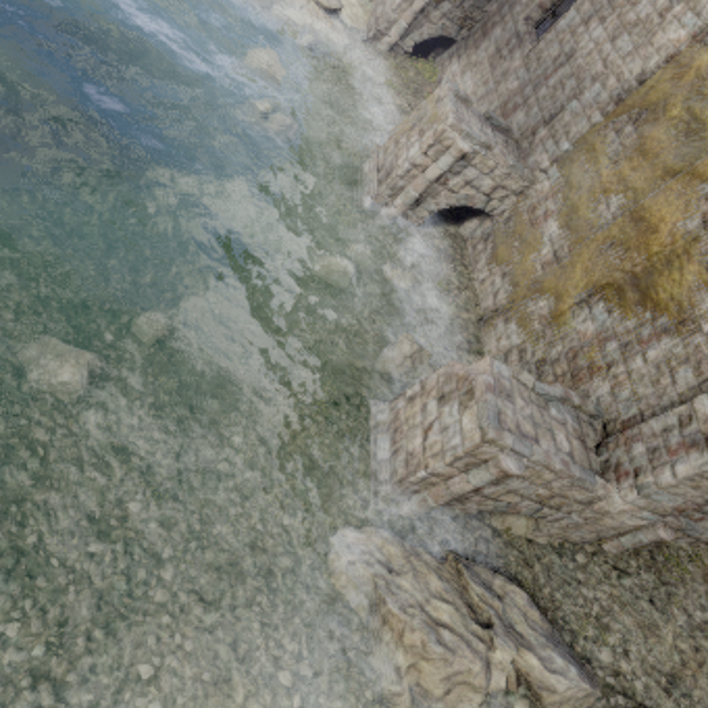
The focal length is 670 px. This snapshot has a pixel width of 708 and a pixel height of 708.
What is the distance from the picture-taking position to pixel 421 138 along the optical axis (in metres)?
18.2

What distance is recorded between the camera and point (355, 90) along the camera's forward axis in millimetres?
23046

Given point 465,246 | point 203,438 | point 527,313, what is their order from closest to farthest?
point 203,438, point 527,313, point 465,246

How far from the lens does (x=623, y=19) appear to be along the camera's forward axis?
59.8 feet

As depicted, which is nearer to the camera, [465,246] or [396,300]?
[396,300]

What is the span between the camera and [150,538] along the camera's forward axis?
10.9m

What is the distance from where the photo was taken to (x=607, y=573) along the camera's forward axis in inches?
583

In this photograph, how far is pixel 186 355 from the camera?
13439mm

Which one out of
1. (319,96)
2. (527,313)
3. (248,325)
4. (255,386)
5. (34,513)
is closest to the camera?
(34,513)

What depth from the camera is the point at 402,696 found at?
11332 mm

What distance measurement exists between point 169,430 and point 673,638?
1093cm

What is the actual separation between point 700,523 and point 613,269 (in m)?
5.64

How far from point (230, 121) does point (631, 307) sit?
11.9m

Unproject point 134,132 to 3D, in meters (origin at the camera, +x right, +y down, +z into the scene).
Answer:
(-5.72, -5.77, 16.51)

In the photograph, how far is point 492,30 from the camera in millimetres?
23727

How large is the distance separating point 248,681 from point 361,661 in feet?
6.77

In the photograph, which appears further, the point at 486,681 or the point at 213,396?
the point at 213,396

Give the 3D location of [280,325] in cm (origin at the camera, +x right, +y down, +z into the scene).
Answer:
(-176, -70, 1531)

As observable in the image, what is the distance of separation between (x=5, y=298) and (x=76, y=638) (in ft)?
19.9

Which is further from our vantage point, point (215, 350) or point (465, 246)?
point (465, 246)

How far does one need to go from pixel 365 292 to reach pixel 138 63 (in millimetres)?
9284

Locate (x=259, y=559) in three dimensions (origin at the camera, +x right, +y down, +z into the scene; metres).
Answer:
(-1.68, 3.49, 11.69)

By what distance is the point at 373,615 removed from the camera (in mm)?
11825
